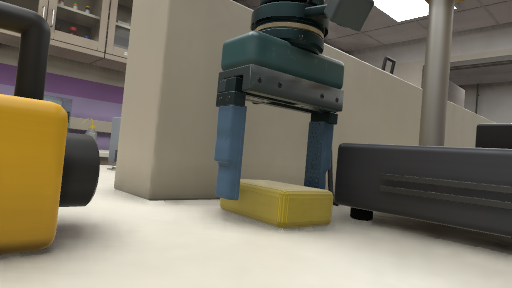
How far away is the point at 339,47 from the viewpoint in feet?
15.264

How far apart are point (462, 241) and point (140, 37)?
37.1 cm

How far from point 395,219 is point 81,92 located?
2620 mm

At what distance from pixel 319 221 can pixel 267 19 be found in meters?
0.172

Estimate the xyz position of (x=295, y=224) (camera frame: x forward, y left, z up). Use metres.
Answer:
(0.274, -0.030, -0.062)

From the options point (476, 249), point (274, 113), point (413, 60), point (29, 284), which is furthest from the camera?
point (413, 60)

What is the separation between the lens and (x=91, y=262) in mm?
158

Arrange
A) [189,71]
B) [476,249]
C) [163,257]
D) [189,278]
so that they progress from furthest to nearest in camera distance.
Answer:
[189,71] > [476,249] > [163,257] > [189,278]

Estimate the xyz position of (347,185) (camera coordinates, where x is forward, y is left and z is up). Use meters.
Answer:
(0.349, -0.089, -0.040)

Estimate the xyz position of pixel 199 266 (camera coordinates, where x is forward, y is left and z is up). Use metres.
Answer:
(0.166, 0.026, -0.057)

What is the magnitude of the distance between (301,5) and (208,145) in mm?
179

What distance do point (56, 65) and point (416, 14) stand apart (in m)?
3.126

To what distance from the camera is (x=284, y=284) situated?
0.152 metres

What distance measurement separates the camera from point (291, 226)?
273 millimetres

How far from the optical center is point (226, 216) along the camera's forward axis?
0.998ft

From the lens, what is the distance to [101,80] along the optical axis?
2643 millimetres

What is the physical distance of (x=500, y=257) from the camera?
0.792 ft

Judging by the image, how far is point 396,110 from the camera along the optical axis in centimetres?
68.9

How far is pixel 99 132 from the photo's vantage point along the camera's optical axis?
8.684ft

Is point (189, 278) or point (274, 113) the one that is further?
point (274, 113)

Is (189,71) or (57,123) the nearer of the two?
(57,123)

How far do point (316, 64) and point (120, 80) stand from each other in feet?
8.832

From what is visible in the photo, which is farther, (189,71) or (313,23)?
(189,71)
